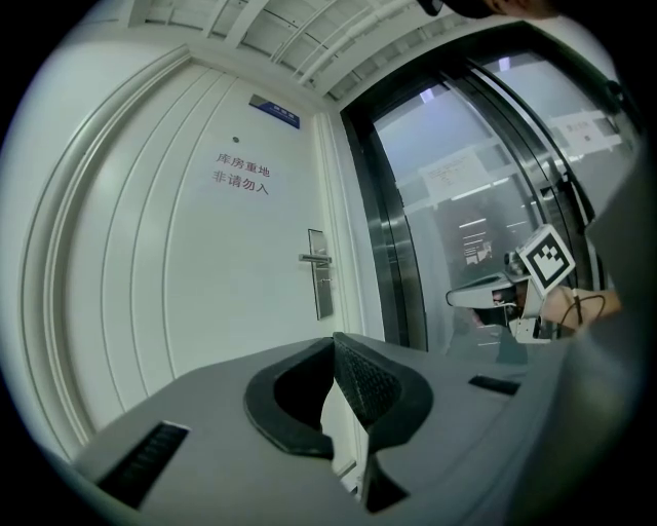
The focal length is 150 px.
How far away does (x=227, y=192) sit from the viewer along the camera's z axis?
0.39 meters

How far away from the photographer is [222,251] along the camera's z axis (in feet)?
1.16

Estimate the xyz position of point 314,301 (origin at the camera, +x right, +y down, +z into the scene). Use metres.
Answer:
(-0.060, 0.141, 0.527)

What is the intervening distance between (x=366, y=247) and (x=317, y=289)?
1.262 ft

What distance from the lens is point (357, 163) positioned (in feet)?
3.10

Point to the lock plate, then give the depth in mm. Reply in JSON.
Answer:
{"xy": [320, 275], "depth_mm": 561}

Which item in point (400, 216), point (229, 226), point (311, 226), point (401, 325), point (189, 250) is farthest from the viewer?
point (400, 216)

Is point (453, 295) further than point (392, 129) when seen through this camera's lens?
No

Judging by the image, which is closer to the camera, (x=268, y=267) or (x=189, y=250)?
(x=189, y=250)

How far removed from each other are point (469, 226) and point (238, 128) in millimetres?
1093

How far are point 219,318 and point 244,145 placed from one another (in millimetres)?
588

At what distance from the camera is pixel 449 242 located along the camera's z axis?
0.66 m

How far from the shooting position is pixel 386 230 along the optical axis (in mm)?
856

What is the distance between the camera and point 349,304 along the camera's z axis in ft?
1.92

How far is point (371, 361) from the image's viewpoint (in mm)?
70

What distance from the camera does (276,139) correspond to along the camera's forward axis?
0.56 m

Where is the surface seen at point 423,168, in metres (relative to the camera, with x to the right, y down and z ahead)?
(0.536, -0.541, 0.748)

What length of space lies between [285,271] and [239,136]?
21.53 inches
